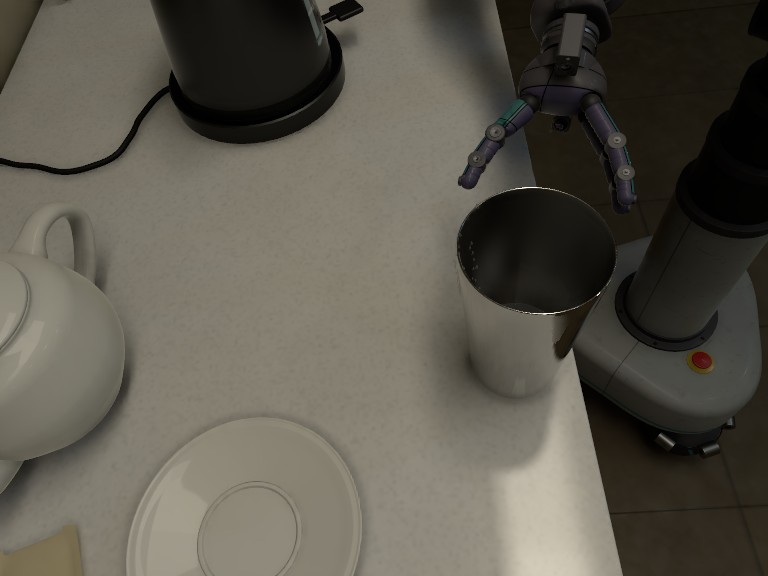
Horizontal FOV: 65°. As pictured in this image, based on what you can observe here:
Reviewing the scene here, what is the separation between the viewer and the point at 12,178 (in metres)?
0.597

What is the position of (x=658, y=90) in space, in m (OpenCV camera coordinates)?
(0.843, -0.607, 1.851)

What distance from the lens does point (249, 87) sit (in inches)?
21.59

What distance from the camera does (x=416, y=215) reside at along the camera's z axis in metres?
0.523

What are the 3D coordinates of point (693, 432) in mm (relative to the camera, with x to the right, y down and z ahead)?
(583, 272, 1134)

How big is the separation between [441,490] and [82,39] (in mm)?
661

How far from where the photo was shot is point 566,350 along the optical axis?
14.26 inches

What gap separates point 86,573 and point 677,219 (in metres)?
0.872

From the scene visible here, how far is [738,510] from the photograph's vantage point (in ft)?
3.950

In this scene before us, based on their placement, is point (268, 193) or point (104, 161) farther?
point (104, 161)

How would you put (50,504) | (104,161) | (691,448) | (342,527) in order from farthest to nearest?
(691,448) → (104,161) → (50,504) → (342,527)

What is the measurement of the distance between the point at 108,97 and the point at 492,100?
1.340ft

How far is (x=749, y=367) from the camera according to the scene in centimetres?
109.3

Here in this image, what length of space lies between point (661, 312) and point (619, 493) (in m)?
0.419

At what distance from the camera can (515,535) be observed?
0.379 m

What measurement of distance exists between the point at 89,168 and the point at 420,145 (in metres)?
0.323

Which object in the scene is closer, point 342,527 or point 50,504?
point 342,527

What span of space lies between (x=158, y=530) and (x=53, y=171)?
0.382m

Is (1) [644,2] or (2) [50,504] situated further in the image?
(1) [644,2]

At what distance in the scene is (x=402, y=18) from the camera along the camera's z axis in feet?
2.210

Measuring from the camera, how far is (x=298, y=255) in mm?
512

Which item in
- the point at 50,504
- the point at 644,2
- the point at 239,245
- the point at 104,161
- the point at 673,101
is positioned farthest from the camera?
the point at 644,2

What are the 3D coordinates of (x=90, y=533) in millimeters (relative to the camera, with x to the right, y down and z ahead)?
(-197, 165, 405)
